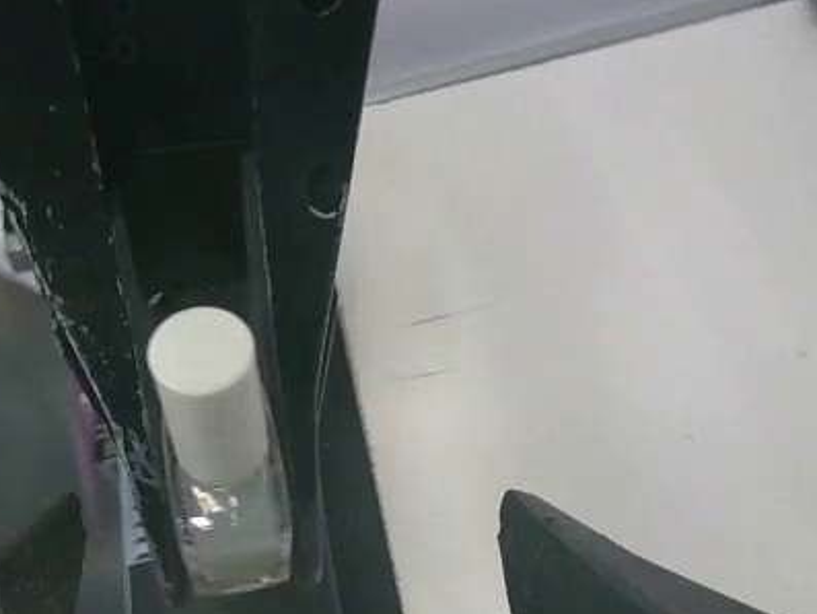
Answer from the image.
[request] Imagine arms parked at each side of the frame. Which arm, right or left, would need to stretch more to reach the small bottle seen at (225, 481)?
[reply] right
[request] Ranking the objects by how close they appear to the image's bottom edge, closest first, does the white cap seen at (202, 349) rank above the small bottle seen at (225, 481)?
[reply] no
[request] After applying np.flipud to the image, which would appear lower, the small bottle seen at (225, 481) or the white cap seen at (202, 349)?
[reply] the white cap
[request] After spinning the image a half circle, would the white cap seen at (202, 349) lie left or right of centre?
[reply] right
